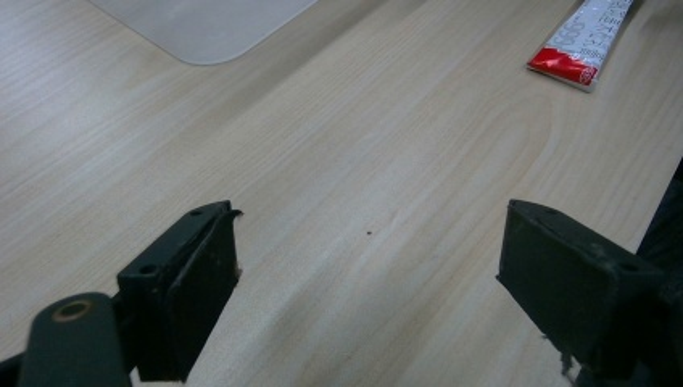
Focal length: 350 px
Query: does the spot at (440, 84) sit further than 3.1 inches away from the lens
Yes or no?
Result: Yes
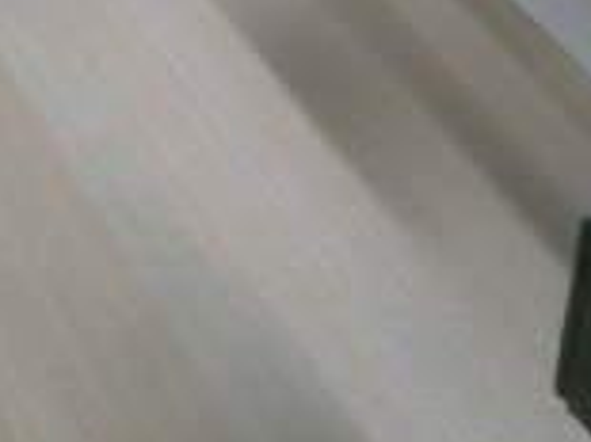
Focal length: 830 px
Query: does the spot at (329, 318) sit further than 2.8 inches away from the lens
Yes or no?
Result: Yes
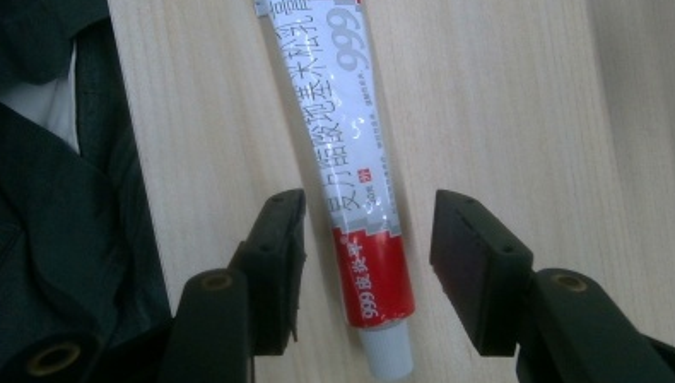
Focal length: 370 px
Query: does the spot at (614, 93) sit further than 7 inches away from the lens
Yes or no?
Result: No
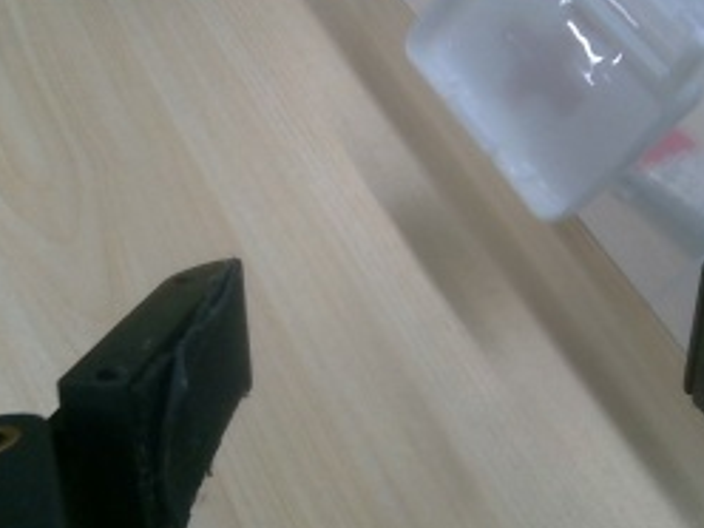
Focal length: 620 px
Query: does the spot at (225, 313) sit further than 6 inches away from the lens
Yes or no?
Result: No
